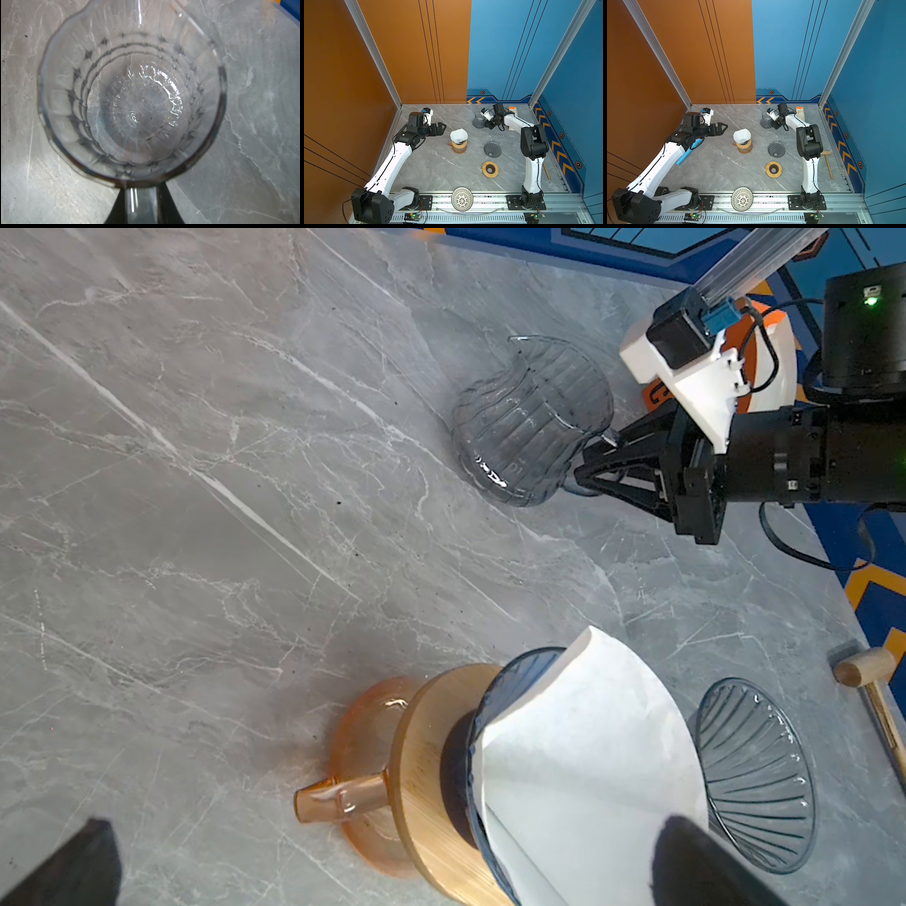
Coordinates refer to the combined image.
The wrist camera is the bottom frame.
Approach-axis distance from fingertips to the round wooden collar at pixel (432, 785), please. Reply in plain English. Answer: 10.8 cm or so.
If you want to line up with the round wooden collar at pixel (432, 785), is it a left or a right move? Reply in plain English. Answer: The answer is right.
